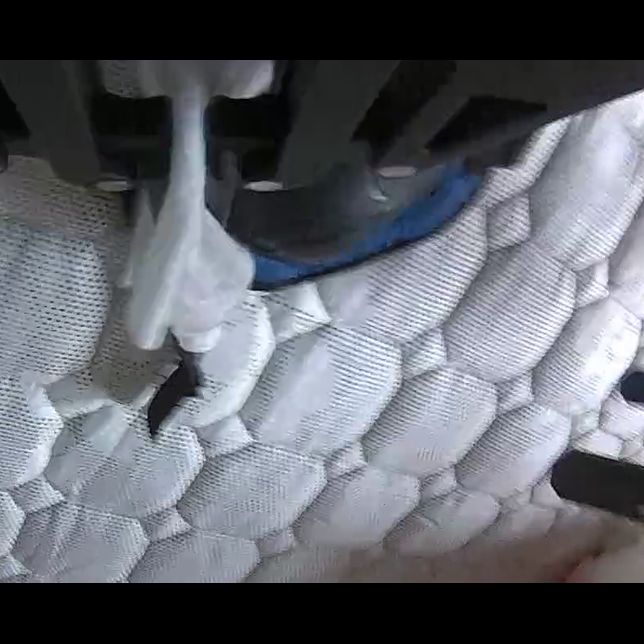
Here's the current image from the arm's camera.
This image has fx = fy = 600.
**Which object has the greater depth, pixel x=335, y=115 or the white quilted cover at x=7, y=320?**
the white quilted cover at x=7, y=320

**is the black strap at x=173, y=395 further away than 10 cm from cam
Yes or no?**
yes

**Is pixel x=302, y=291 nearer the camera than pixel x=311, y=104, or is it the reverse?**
pixel x=311, y=104

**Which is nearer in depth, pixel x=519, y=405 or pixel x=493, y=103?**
pixel x=493, y=103

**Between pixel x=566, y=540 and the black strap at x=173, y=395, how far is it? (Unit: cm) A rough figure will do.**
35 cm

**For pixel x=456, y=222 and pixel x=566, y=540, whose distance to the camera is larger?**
pixel x=566, y=540

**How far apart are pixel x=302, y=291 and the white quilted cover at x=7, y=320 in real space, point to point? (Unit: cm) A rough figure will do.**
12 cm

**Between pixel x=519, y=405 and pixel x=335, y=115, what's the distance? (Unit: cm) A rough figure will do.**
28 cm

